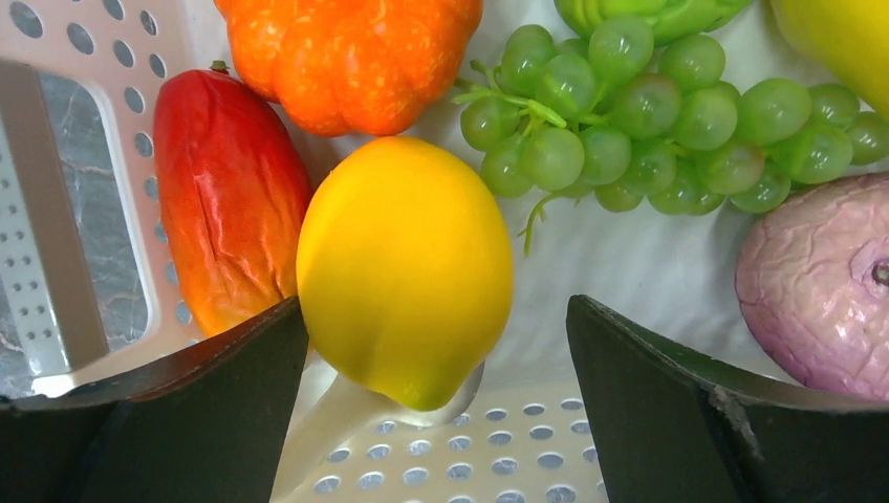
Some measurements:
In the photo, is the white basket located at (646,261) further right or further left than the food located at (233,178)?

right

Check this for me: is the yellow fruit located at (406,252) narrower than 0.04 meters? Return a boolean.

false

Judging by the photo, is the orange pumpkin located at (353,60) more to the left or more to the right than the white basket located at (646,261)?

left

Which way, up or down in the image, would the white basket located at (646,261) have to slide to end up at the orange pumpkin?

up

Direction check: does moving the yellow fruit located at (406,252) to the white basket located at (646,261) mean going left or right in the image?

right

